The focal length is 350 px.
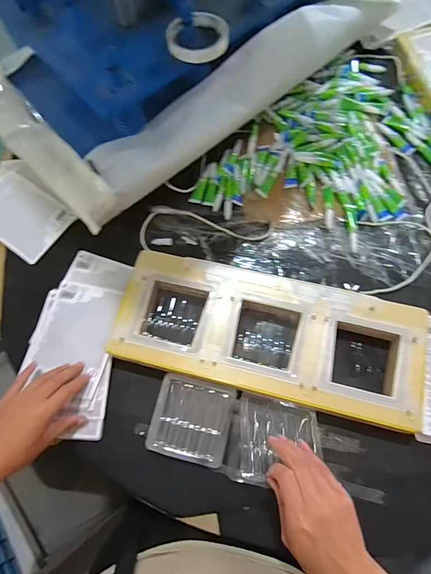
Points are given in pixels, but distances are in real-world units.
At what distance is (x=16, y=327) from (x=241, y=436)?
1.249 ft

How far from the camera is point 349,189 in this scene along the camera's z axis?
1.932 feet

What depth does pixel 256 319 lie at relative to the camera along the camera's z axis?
51.3 cm

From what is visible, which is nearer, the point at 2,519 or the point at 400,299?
the point at 400,299

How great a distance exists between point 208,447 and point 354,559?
206 millimetres

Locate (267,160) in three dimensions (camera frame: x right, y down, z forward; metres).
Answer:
(0.092, -0.221, 0.624)

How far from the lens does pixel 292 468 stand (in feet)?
1.129

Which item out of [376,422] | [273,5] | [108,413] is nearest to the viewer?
[376,422]

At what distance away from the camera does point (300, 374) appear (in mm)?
464

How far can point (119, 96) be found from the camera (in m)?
0.522

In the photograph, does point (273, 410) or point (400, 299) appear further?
point (400, 299)

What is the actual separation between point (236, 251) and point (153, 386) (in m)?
0.249

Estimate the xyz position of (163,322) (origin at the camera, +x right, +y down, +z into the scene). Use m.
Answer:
(-0.075, 0.053, 0.509)

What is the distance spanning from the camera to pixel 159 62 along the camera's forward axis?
1.820ft

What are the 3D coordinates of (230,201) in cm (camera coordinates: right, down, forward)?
(2.6, -14.4, 60.4)

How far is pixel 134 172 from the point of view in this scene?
1.817 feet

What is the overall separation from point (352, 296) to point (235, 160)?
12.49 inches

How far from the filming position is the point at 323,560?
30.9 centimetres

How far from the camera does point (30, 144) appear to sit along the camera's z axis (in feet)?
1.907

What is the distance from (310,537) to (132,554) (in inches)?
8.88

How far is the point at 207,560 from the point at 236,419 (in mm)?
158

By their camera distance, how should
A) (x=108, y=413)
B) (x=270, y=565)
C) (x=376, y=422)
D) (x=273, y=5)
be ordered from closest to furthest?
(x=270, y=565), (x=376, y=422), (x=108, y=413), (x=273, y=5)

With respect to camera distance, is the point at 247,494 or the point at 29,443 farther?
the point at 247,494
